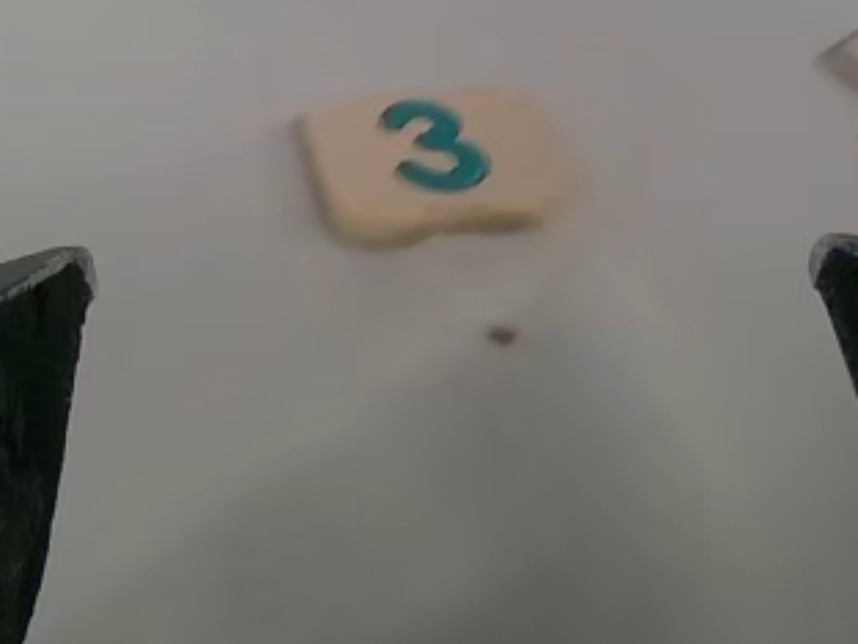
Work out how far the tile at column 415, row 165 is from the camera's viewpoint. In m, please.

0.16 meters

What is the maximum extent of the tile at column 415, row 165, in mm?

39 millimeters

